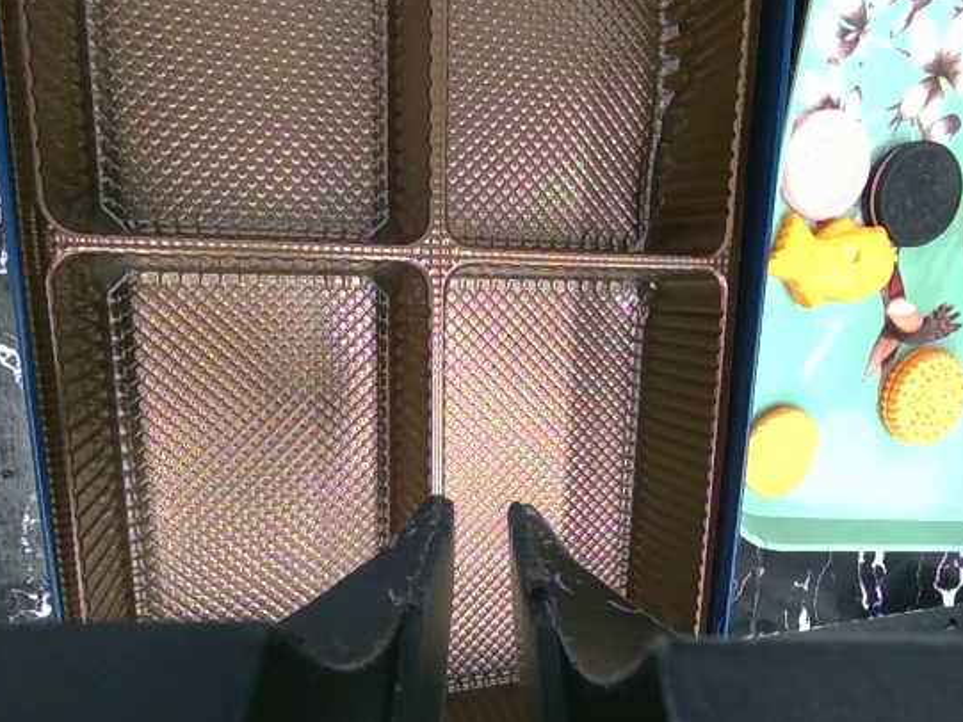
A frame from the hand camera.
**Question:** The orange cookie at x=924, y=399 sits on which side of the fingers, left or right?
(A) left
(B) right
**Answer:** B

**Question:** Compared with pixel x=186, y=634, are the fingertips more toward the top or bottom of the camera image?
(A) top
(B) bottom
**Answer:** A

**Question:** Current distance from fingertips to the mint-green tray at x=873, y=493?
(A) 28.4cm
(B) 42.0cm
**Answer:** A

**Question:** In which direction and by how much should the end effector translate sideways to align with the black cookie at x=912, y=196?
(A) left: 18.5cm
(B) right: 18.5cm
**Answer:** B

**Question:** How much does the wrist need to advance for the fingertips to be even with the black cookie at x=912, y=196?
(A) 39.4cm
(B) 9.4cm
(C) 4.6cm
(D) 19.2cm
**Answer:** D

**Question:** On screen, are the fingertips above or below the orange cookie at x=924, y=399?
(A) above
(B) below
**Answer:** B

